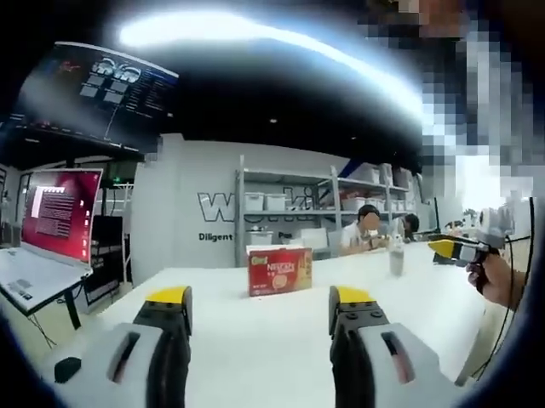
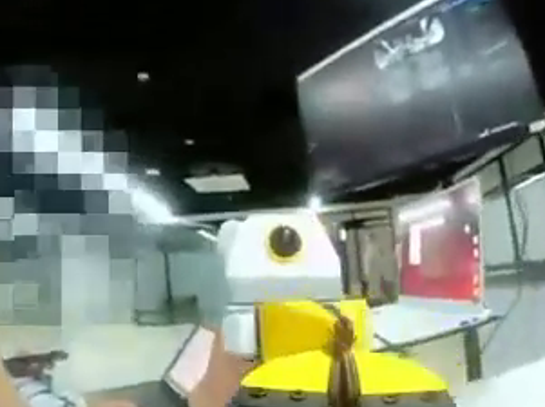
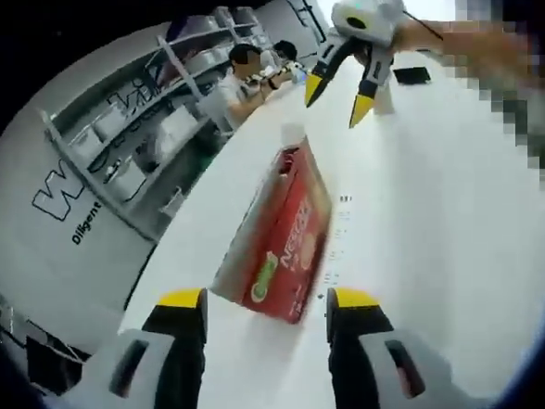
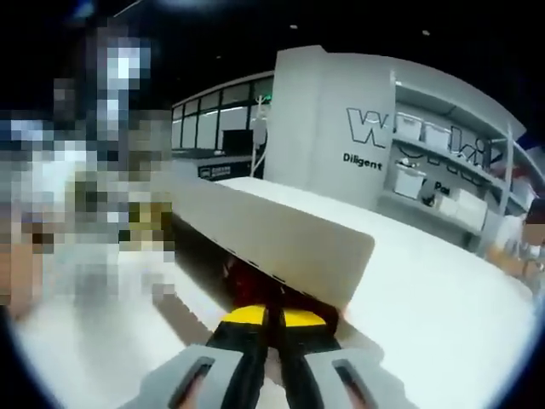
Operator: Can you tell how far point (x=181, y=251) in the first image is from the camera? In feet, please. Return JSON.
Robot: {"result_ft": 8.1}
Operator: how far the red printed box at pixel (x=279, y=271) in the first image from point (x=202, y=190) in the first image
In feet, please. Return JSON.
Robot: {"result_ft": 7.8}
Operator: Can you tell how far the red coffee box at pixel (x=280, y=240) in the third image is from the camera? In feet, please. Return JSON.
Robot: {"result_ft": 0.7}
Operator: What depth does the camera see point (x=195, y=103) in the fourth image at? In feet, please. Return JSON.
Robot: {"result_ft": 12.9}
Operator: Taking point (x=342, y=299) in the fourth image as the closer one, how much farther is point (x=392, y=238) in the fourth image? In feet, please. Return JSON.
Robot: {"result_ft": 1.2}
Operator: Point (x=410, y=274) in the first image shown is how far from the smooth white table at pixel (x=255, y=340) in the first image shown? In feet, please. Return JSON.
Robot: {"result_ft": 2.3}
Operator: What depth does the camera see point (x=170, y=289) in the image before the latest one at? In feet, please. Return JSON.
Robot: {"result_ft": 1.4}
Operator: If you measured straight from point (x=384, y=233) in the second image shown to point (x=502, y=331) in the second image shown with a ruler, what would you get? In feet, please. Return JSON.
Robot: {"result_ft": 13.2}
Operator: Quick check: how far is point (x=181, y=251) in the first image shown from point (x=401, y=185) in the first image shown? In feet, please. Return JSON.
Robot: {"result_ft": 17.0}
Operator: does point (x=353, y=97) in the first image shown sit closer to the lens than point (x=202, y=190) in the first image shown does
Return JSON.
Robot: {"result": true}
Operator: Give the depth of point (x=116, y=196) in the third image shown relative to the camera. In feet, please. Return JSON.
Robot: {"result_ft": 4.5}
